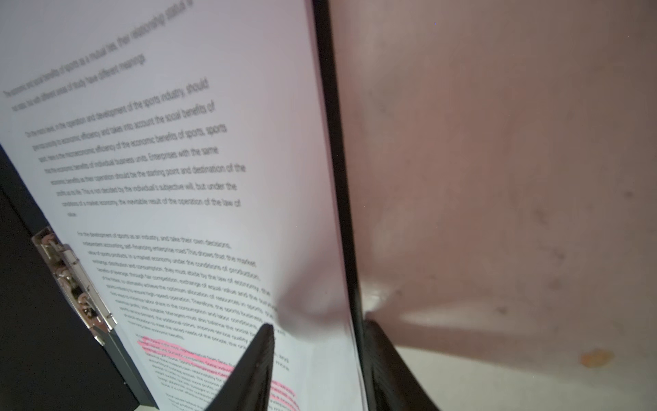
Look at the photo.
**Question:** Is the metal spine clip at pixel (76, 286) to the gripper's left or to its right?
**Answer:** I'd say left.

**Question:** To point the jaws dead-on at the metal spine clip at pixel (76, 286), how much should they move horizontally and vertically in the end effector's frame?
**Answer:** The gripper should go 187 millimetres to the left and 47 millimetres down.

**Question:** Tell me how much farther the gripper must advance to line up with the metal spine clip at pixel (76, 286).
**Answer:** Looks like 74 millimetres.

